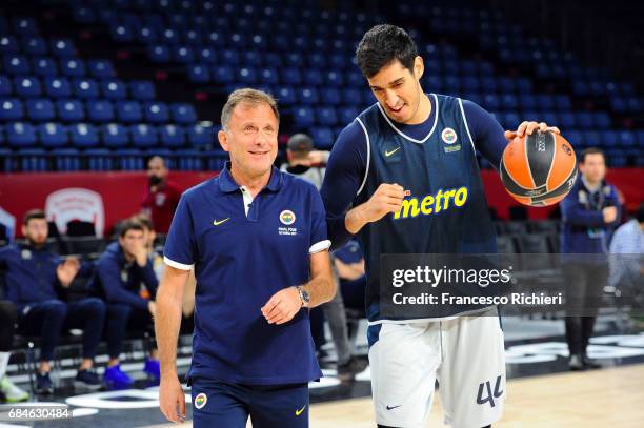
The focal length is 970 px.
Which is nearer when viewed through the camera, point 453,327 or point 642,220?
point 453,327

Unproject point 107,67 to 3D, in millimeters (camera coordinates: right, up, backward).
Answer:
(-3294, 2250, -14891)

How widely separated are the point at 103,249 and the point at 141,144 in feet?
12.7

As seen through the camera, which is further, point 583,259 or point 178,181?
point 178,181

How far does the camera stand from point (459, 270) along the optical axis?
347 centimetres

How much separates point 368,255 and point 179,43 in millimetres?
13808

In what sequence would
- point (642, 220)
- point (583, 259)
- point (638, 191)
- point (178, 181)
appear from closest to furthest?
point (583, 259)
point (642, 220)
point (178, 181)
point (638, 191)

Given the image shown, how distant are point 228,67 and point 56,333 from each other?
9.55 metres

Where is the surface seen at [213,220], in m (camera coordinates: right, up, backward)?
(-0.34, -0.02, -3.04)

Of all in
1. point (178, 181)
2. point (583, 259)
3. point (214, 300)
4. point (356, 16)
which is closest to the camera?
point (214, 300)

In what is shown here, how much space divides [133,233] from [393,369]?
462cm

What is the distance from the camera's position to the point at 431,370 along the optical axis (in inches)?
136

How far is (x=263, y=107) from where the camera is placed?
3.08 metres

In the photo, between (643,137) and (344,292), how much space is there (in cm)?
1196

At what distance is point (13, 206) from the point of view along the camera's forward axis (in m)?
10.7

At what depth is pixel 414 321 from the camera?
11.2ft

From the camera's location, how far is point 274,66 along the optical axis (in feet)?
54.8

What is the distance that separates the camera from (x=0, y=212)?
1055 cm

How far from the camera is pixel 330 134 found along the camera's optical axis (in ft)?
49.6

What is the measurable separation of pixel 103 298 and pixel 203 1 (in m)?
11.9

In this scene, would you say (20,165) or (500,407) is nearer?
(500,407)

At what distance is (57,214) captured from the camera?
35.8 ft

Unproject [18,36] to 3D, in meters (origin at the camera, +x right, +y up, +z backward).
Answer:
(-4.64, 2.72, -14.78)
